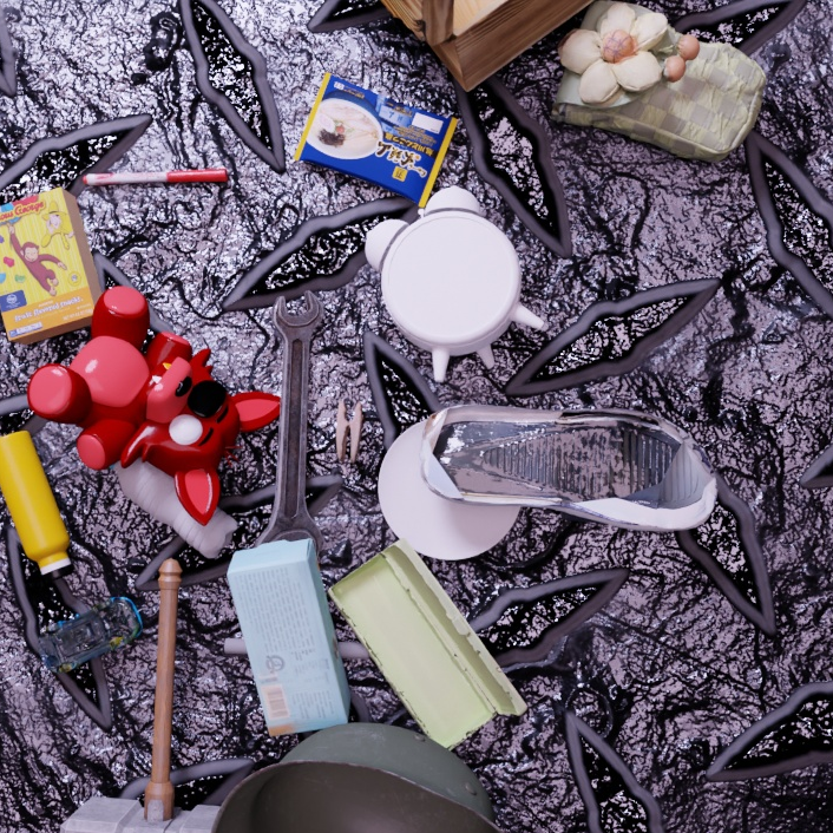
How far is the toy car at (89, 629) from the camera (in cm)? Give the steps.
Endpoints: (41, 655), (139, 612)
Actual size ≈ 10.3 cm
Size in pixels = √((139 − 41)² + (655 − 612)²) = 107 px
Focal length ≈ 1080 px
Depth = focal length × actual size ÷ size in pixels = 1080 × 10.3 ÷ 107 = 104.0 cm
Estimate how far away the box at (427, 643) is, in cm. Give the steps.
Endpoints: (364, 563), (481, 727)
Actual size ≈ 18.2 cm
Size in pixels = √((481 − 364)² + (727 − 563)²) = 201 px
Depth = focal length × actual size ÷ size in pixels = 1080 × 18.2 ÷ 201 = 97.8 cm
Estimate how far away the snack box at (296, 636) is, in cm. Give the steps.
Endpoints: (266, 542), (311, 731)
Actual size ≈ 17.6 cm
Size in pixels = √((311 − 266)² + (731 − 542)²) = 194 px
Depth = focal length × actual size ÷ size in pixels = 1080 × 17.6 ÷ 194 = 98.0 cm
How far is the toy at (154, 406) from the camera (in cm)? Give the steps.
Endpoints: (32, 375), (215, 513)
Actual size ≈ 21.1 cm
Size in pixels = √((215 − 32)² + (513 − 375)²) = 229 px
Depth = focal length × actual size ÷ size in pixels = 1080 × 21.1 ÷ 229 = 99.5 cm
